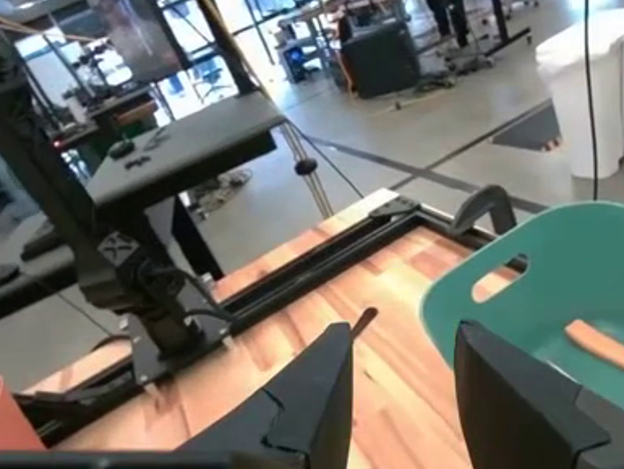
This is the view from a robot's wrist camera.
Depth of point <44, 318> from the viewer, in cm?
Around 324.2 centimeters.
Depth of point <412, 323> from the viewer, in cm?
Around 56.5 centimeters.
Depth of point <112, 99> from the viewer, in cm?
Around 393.2 centimeters.
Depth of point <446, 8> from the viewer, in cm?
Around 444.2 centimeters.
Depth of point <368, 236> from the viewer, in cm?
Around 75.8 centimeters.
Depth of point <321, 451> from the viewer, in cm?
Around 6.4 centimeters.
